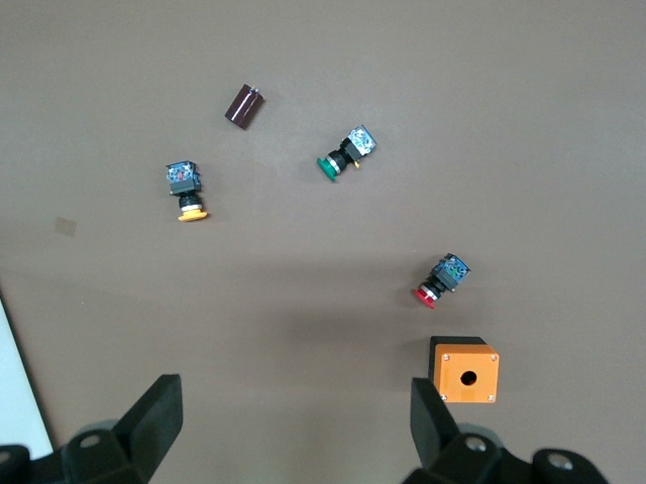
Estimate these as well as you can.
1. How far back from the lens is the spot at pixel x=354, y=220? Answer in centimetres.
about 56.1 centimetres
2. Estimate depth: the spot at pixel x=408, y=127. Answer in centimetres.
about 54.1 centimetres
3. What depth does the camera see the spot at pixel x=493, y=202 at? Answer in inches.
about 21.8 inches
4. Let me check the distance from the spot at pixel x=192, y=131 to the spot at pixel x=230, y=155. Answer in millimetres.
about 63 millimetres
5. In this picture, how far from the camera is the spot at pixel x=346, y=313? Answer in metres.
about 0.581 metres
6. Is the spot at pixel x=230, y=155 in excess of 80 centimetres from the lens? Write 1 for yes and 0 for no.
0
